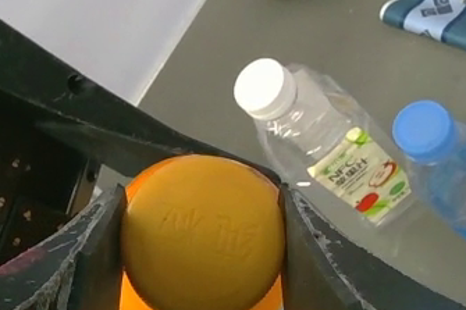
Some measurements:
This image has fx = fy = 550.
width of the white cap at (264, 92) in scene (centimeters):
4
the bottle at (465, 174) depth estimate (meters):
0.32
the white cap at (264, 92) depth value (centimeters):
36
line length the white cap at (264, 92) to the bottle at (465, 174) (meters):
0.13
